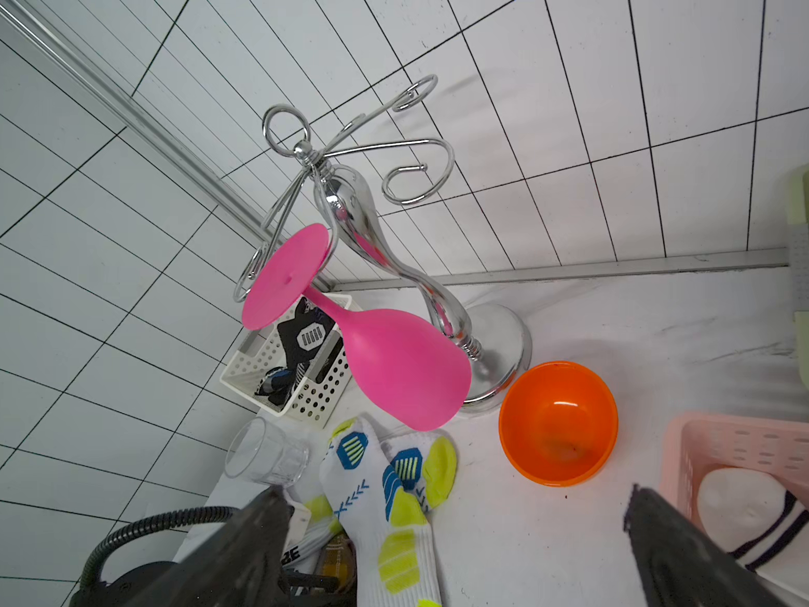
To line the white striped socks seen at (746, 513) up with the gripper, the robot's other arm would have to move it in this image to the left.
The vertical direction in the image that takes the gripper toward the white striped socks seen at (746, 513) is down.
